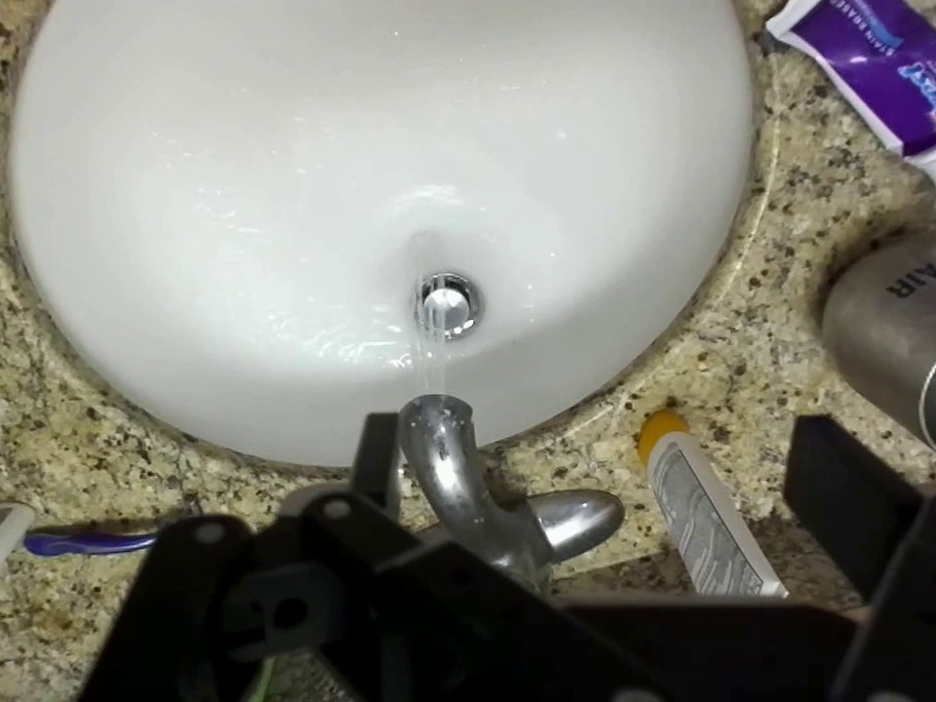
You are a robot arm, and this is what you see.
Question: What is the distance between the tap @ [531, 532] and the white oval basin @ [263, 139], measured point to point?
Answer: 27cm

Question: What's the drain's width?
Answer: 4cm

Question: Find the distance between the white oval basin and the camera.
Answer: 38cm

